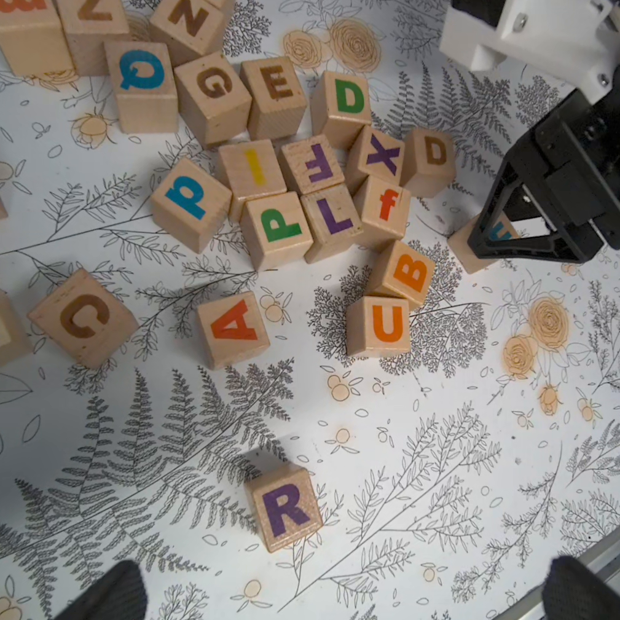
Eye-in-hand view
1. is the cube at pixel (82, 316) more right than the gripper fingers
no
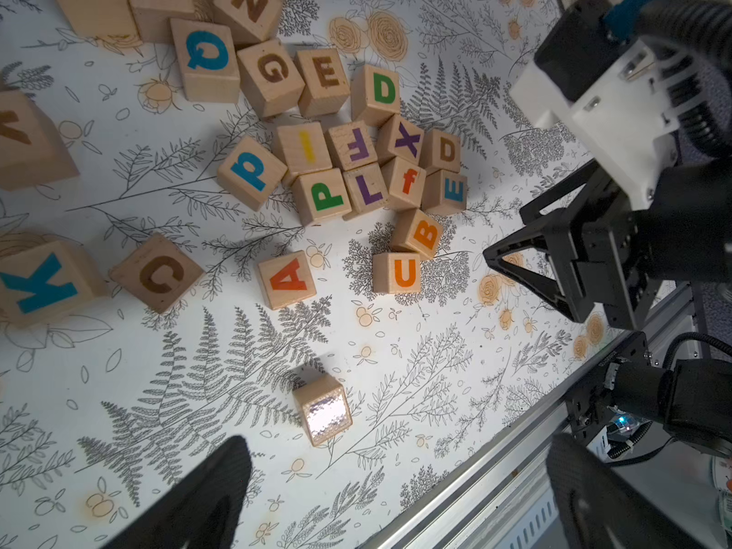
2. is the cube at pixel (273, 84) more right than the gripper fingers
no
